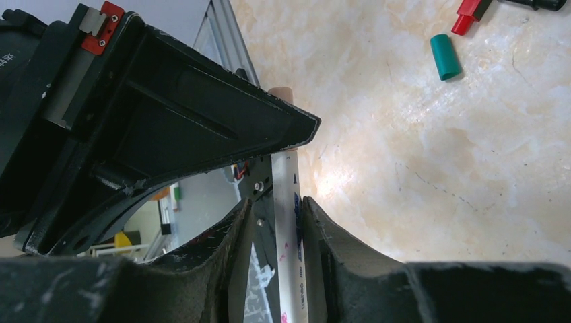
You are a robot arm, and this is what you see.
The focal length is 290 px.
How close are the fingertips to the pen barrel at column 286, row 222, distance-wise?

roughly 1.5 centimetres

